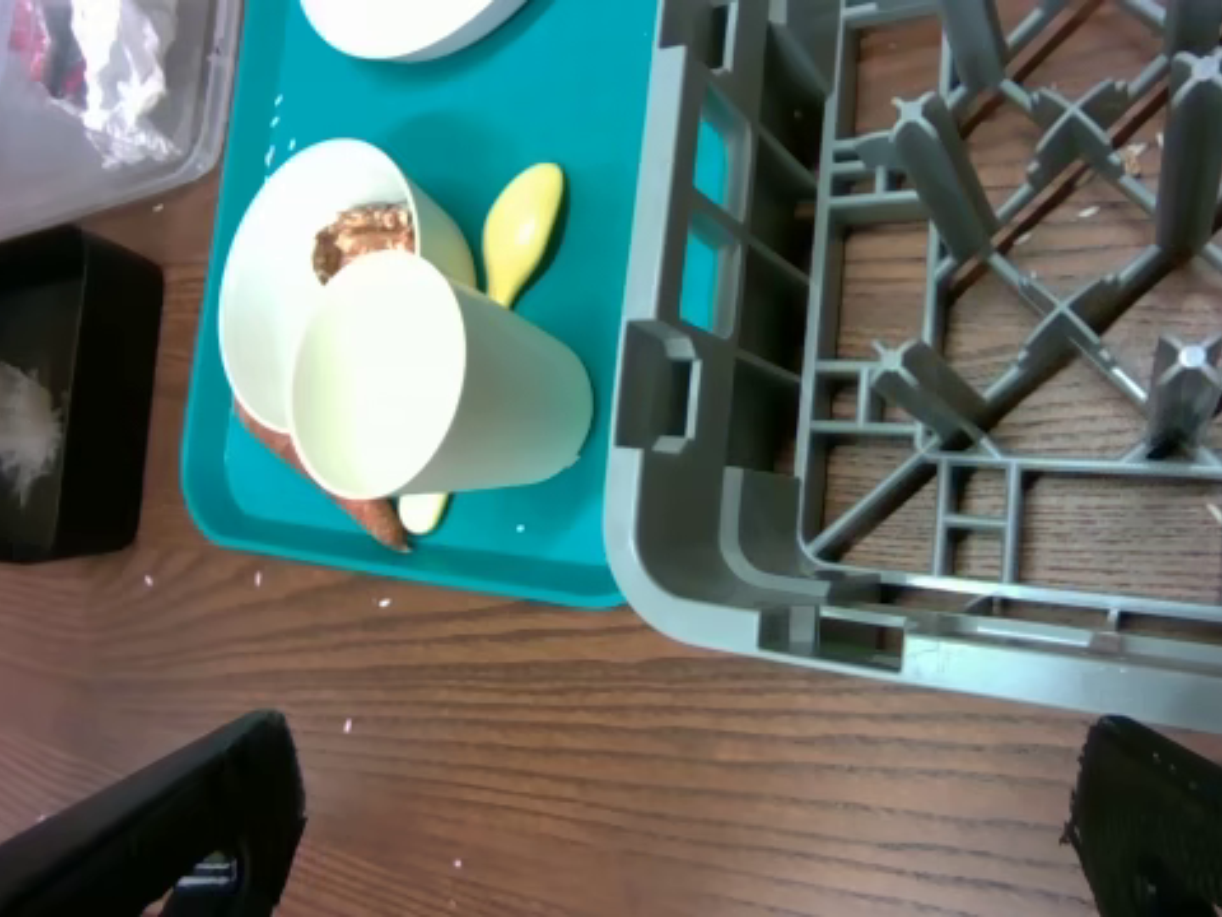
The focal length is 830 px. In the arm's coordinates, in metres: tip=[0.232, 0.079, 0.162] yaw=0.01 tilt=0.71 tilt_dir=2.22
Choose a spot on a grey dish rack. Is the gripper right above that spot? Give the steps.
Grey dish rack: pixel (734, 571)
Where the gripper would land: (853, 678)
Offset right in the picture ≈ -0.042 m
Offset up in the picture ≈ 0.018 m
Picture right, in the arm's axes = (cos(yaw), sin(yaw)) = (cos(0.01), sin(0.01)) = (1.000, 0.010)
Picture up, in the arm's axes = (-sin(yaw), cos(yaw)) = (-0.010, 1.000)
Move = offset right × picture right + offset up × picture up = -0.042 × (1.000, 0.010) + 0.018 × (-0.010, 1.000) = (-0.042, 0.018) m
New position = tip + move = (0.232, 0.079) + (-0.042, 0.018) = (0.190, 0.097) m
Length of the move = √((-0.042)² + 0.018²) = 0.046 m
Lined up (within 0.02 m)? 0.046 ≥ 0.02, so no
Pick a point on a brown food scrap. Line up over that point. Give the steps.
Brown food scrap: pixel (378, 520)
Where the gripper would land: (853, 678)
Offset right in the picture ≈ -0.228 m
Offset up in the picture ≈ 0.036 m
Picture right, in the arm's axes = (cos(yaw), sin(yaw)) = (cos(0.01), sin(0.01)) = (1.000, 0.010)
Picture up, in the arm's axes = (-sin(yaw), cos(yaw)) = (-0.010, 1.000)
Move = offset right × picture right + offset up × picture up = -0.228 × (1.000, 0.010) + 0.036 × (-0.010, 1.000) = (-0.228, 0.034) m
New position = tip + move = (0.232, 0.079) + (-0.228, 0.034) = (0.004, 0.113) m
Length of the move = √((-0.228)² + 0.034²) = 0.231 m
Lined up before the move (within 0.02 m)? 0.231 ≥ 0.02, so no
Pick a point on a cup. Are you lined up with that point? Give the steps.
Cup: pixel (441, 393)
Where the gripper would land: (853, 678)
Offset right in the picture ≈ -0.126 m
Offset up in the picture ≈ 0.069 m
Picture right, in the arm's axes = (cos(yaw), sin(yaw)) = (cos(0.01), sin(0.01)) = (1.000, 0.010)
Picture up, in the arm's axes = (-sin(yaw), cos(yaw)) = (-0.010, 1.000)
Move = offset right × picture right + offset up × picture up = -0.126 × (1.000, 0.010) + 0.069 × (-0.010, 1.000) = (-0.127, 0.068) m
New position = tip + move = (0.232, 0.079) + (-0.127, 0.068) = (0.105, 0.147) m
Length of the move = √((-0.127)² + 0.068²) = 0.144 m
Lined up (within 0.02 m)? 0.144 ≥ 0.02, so no
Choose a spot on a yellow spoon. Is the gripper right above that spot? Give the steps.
Yellow spoon: pixel (520, 225)
Where the gripper would land: (853, 678)
Offset right in the picture ≈ -0.156 m
Offset up in the picture ≈ 0.152 m
Picture right, in the arm's axes = (cos(yaw), sin(yaw)) = (cos(0.01), sin(0.01)) = (1.000, 0.010)
Picture up, in the arm's axes = (-sin(yaw), cos(yaw)) = (-0.010, 1.000)
Move = offset right × picture right + offset up × picture up = -0.156 × (1.000, 0.010) + 0.152 × (-0.010, 1.000) = (-0.158, 0.150) m
New position = tip + move = (0.232, 0.079) + (-0.158, 0.150) = (0.074, 0.229) m
Length of the move = √((-0.158)² + 0.150²) = 0.218 m
Lined up (within 0.02 m)? 0.218 ≥ 0.02, so no
